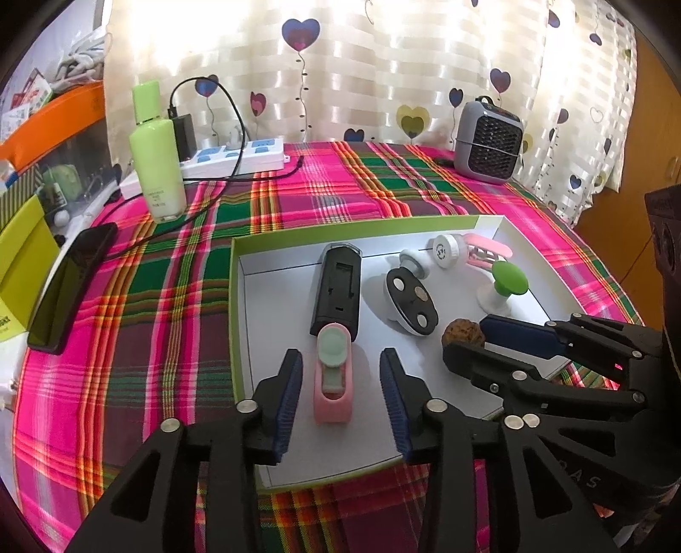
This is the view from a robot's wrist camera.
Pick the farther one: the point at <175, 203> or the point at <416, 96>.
The point at <416, 96> is more distant.

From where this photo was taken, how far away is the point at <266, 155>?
It's about 11.8 in away.

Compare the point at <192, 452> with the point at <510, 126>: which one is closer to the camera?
The point at <192, 452> is the nearer one.

